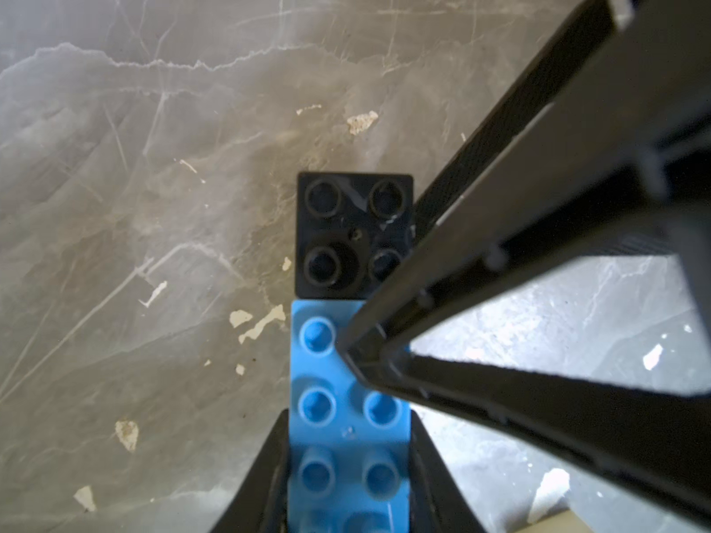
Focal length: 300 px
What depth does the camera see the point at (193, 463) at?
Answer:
Approximately 13 centimeters.
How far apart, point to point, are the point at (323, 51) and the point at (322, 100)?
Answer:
Approximately 2 centimeters.
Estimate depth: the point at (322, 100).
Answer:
Close to 14 centimeters.
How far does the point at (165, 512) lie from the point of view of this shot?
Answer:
About 13 centimeters.
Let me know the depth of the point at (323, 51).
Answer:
Its depth is about 14 centimeters.
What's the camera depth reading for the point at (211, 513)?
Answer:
Estimated at 13 centimeters.
